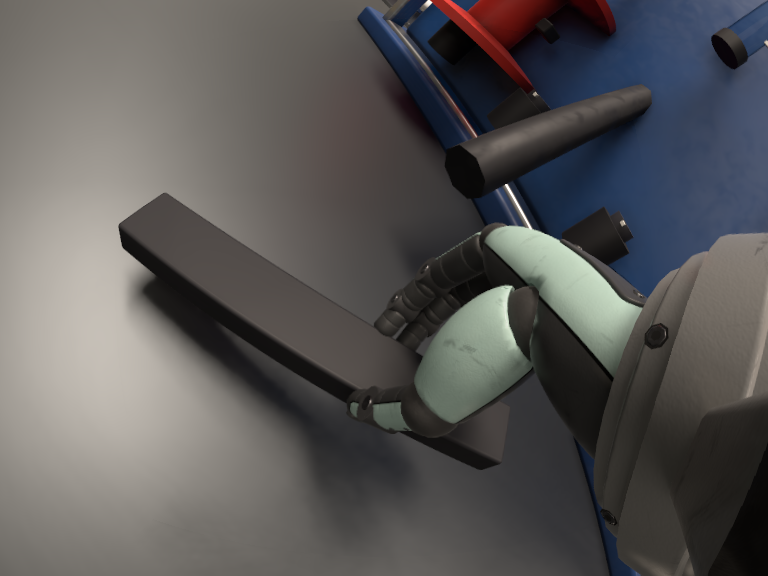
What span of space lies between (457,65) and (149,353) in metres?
0.69

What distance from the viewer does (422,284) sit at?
0.487ft

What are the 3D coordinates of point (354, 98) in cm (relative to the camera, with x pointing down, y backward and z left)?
(-26.6, -42.9, 4.1)

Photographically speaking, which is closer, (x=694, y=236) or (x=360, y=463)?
(x=360, y=463)

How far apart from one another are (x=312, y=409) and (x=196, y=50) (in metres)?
0.38

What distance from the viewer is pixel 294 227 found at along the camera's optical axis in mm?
258

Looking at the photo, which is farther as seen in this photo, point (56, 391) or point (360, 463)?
point (360, 463)

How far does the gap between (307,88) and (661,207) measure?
0.50m

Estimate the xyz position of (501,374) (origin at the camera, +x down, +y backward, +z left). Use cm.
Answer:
(2.0, -7.5, -2.7)

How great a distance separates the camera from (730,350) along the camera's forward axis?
2.4 centimetres

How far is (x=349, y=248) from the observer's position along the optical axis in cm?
28.7

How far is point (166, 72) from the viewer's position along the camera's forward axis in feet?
0.77

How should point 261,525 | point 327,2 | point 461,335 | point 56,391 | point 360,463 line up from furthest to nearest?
point 327,2 → point 360,463 → point 261,525 → point 56,391 → point 461,335

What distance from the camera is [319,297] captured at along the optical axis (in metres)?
0.16

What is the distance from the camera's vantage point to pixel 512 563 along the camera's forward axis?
23.5 centimetres

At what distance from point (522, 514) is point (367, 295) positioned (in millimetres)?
270

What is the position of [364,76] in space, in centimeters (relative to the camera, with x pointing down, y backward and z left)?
(-35.1, -49.4, 3.2)

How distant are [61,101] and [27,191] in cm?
9.4

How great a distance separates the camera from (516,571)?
0.23m

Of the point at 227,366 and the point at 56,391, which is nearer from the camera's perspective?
the point at 56,391

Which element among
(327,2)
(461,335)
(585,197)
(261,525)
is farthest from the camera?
(327,2)

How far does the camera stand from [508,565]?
231 mm

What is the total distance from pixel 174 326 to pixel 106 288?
0.05m
